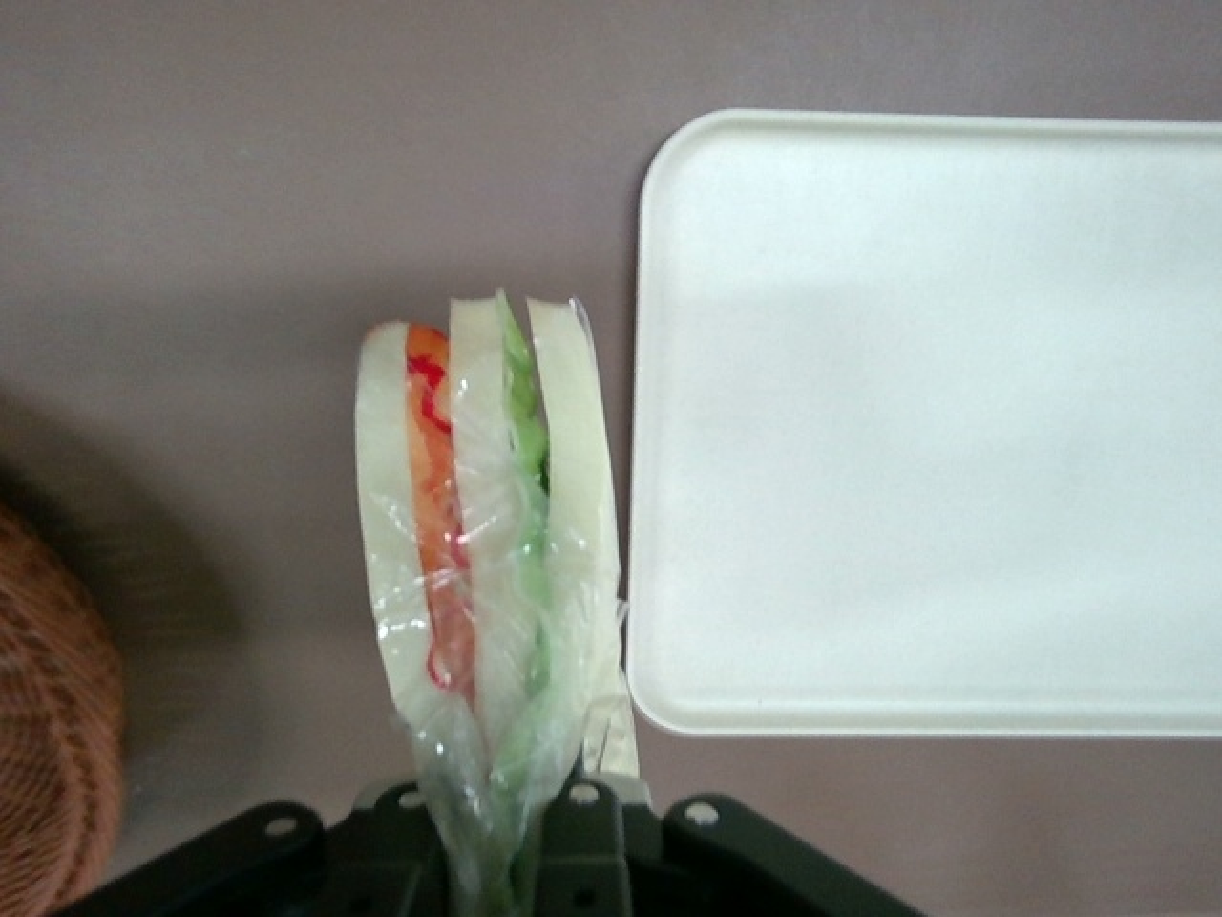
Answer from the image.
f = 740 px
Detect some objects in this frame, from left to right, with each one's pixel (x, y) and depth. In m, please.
1. brown wicker basket: [60, 671]; 0.278 m
2. white tray: [928, 430]; 0.309 m

